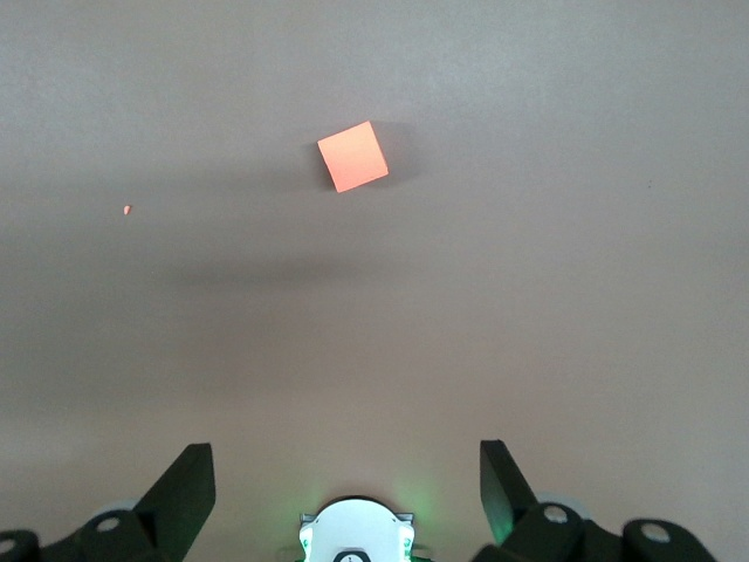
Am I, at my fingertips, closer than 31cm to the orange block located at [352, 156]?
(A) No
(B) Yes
A
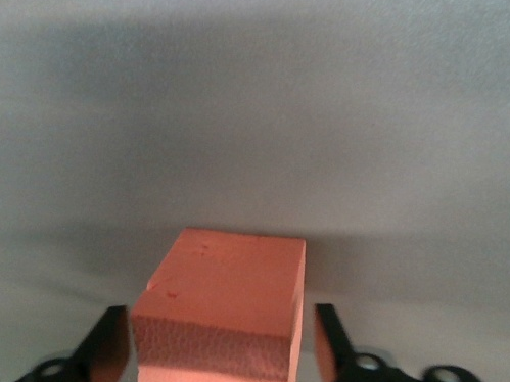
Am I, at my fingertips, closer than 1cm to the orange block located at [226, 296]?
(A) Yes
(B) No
B
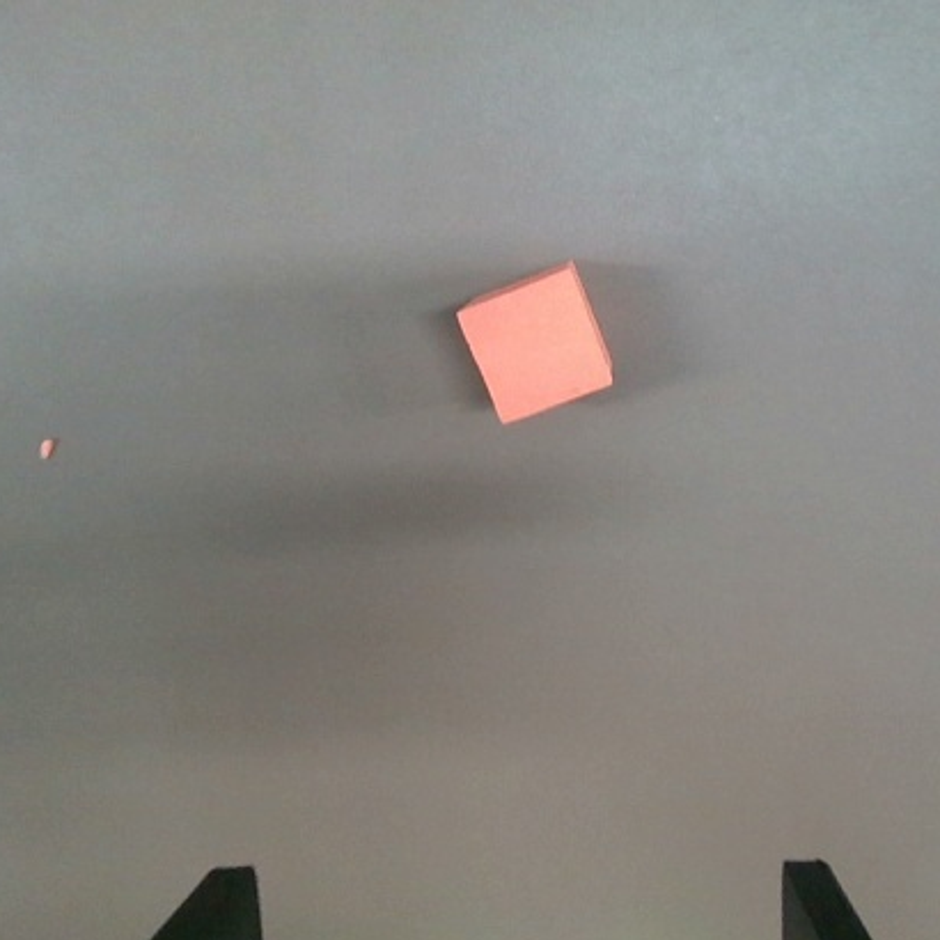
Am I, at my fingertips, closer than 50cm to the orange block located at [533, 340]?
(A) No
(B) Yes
B
